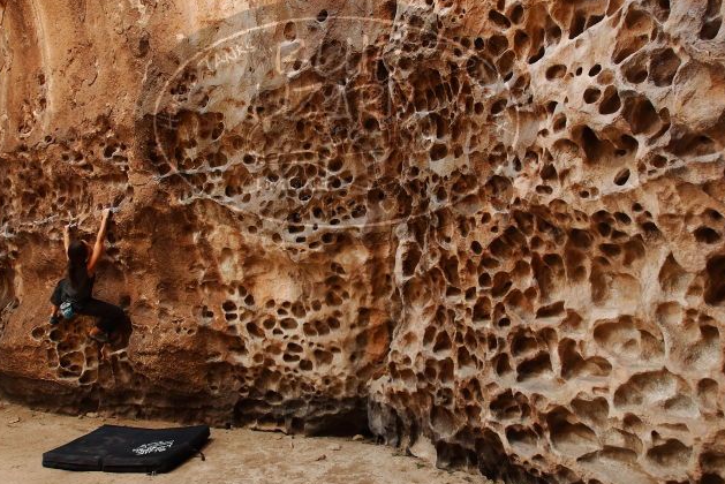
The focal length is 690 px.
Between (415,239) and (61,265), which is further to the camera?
(61,265)

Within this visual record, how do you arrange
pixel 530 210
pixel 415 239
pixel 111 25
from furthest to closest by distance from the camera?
pixel 111 25
pixel 415 239
pixel 530 210

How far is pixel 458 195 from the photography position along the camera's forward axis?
329 centimetres

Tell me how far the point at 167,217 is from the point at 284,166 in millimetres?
854

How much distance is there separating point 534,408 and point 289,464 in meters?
1.36

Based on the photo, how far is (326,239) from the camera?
3835 millimetres

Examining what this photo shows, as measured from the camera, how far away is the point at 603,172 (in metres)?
2.57

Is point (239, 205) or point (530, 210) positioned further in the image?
point (239, 205)

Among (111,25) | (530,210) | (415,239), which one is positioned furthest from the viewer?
(111,25)

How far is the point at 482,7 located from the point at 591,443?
189 cm

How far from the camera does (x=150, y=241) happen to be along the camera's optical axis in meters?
4.27

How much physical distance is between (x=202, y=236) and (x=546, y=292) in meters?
2.16

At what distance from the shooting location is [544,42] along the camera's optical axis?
2.82 m

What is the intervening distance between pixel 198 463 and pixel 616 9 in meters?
2.87

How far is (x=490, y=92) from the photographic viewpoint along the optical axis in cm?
304

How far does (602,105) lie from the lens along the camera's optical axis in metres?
2.52

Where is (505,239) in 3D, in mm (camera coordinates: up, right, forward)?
(13, 629, 3059)

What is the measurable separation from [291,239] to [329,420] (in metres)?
1.06

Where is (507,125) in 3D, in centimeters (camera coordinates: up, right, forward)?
(50, 63, 299)

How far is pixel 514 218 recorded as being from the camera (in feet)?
9.78

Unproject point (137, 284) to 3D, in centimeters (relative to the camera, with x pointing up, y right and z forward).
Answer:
(-27, -144, 435)

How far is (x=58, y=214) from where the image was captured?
464 cm
